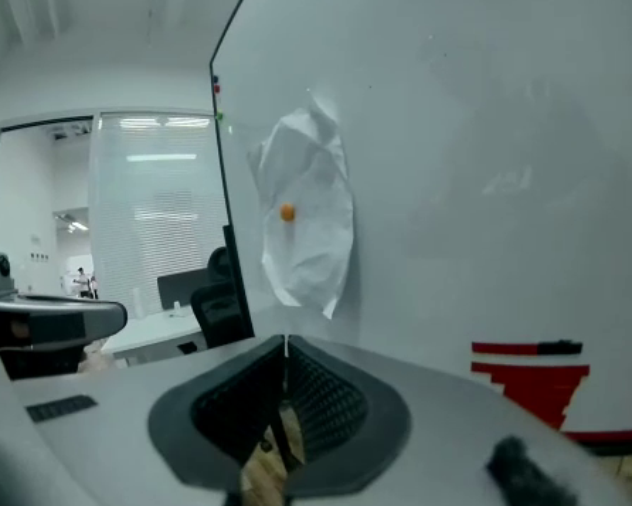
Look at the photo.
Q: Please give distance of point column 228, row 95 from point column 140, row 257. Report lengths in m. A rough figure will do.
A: Estimated: 1.36 m.
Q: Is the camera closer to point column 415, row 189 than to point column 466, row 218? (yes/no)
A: No
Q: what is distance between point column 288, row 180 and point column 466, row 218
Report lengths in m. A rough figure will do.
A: They're about 0.24 m apart.
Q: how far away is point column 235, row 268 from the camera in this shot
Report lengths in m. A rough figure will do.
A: About 0.53 m.
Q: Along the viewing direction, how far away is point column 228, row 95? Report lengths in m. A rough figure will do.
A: Looks like 0.43 m.
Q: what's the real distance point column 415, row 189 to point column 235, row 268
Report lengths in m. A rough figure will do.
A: They're about 0.47 m apart.
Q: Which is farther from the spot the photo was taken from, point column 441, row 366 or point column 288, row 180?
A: The more distant is point column 288, row 180.
